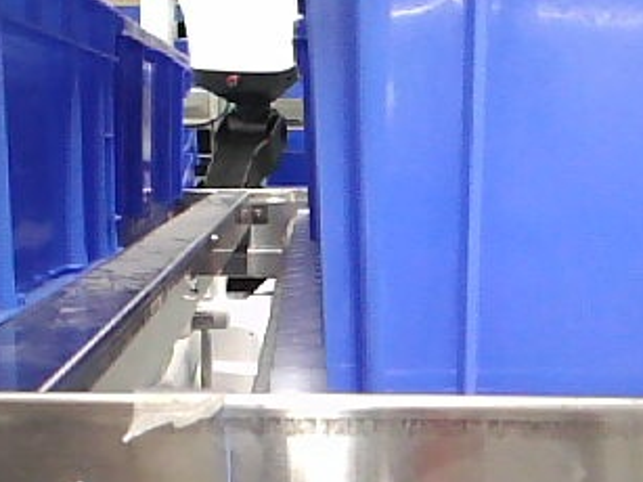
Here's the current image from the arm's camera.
**Question:** Judge whether the spot at pixel (457, 399) lies more than 40 centimetres away from the camera. Answer yes or no.
**Answer:** no

**Question:** Judge whether the spot at pixel (212, 441) lies more than 11 centimetres away from the camera. Answer yes or no.
**Answer:** yes

**Question:** Judge whether the spot at pixel (447, 279) lies more than 10 centimetres away from the camera. Answer yes or no.
**Answer:** yes

**Question:** Judge whether the spot at pixel (112, 325) lies more than 70 centimetres away from the camera. Answer yes or no.
**Answer:** no

**Question:** Judge whether the spot at pixel (40, 3) lies more than 20 centimetres away from the camera. Answer yes or no.
**Answer:** yes

**Question:** Judge whether the spot at pixel (147, 124) lies more than 200 centimetres away from the camera. Answer yes or no.
**Answer:** no

**Question:** Compute the depth of the spot at pixel (637, 472) in camera coordinates. (in centimeters)
**Answer:** I'd estimate 26.6 centimetres.

**Question:** Can you measure the spot at pixel (112, 325) to the spot at pixel (637, 472)? (in centimeters)
**Answer:** Somewhere around 23.8 centimetres.

